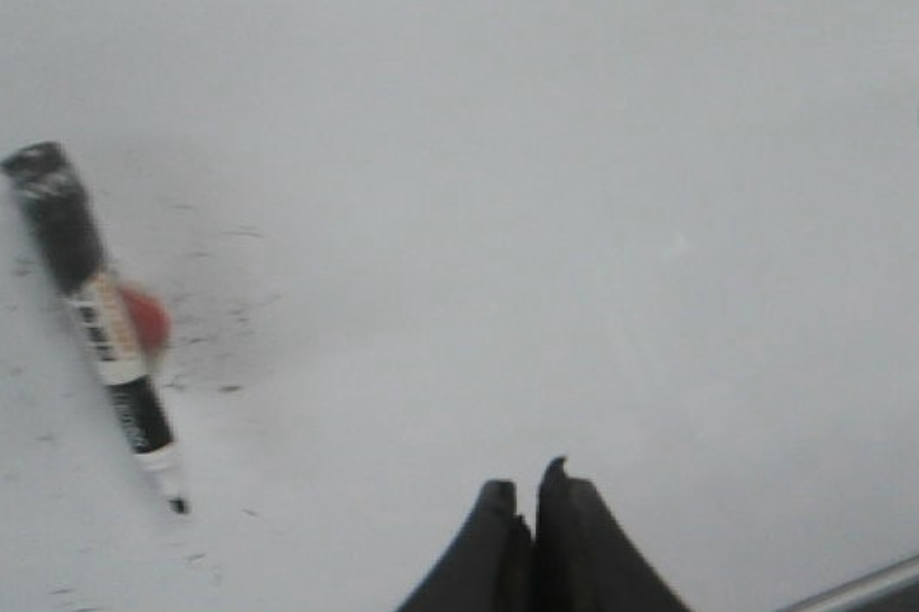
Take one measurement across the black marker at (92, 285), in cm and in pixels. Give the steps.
True size ≈ 12.4 cm
Endpoints: (28, 148), (180, 473)
Size in pixels = sqrt((180 - 28)^2 + (473 - 148)^2) = 359 px
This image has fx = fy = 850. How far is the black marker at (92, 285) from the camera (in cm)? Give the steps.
Depth = focal length * true size / size in pixels = 850 * 12.4 / 359 = 29.4 cm
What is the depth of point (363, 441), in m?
0.363
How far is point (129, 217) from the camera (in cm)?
30.6
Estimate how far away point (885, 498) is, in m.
0.455
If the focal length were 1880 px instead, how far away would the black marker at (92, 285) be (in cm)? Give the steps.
Depth = focal length * true size / size in pixels = 1880 * 12.4 / 359 = 64.9 cm
